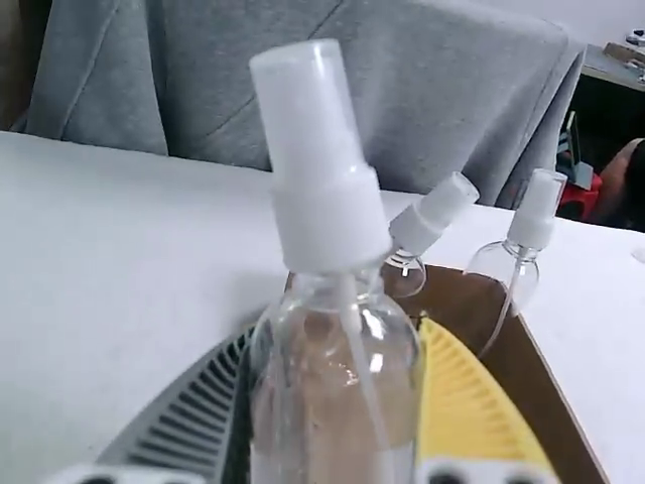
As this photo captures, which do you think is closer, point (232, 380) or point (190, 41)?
point (232, 380)

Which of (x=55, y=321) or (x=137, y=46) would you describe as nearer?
(x=55, y=321)

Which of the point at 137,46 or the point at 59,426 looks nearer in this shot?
the point at 59,426

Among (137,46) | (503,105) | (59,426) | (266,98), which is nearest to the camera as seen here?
(266,98)

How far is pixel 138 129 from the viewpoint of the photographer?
39.9 cm

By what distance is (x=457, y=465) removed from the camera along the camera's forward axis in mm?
76

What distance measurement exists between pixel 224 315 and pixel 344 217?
224mm

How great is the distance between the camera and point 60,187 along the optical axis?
34.9 centimetres

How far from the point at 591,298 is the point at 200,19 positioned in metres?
0.414

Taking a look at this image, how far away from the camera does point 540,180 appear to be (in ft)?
0.778

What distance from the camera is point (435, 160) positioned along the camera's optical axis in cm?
47.9

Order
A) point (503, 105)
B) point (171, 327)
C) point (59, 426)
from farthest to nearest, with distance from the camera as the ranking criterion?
point (503, 105) > point (171, 327) > point (59, 426)

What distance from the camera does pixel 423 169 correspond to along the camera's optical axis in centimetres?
48.5

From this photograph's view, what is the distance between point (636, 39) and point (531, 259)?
2033mm

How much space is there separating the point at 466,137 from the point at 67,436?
42.0cm

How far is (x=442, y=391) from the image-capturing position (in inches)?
3.82

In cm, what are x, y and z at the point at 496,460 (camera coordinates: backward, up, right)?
(-7.8, -3.7, 3.0)

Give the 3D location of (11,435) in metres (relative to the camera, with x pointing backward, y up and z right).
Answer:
(-0.210, -0.089, -0.145)

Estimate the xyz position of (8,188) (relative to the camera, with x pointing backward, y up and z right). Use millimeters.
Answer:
(-333, 40, -230)

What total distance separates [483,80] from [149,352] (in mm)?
361

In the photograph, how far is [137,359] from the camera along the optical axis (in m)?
0.256

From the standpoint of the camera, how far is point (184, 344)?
272 millimetres

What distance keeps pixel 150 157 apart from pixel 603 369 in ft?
1.359
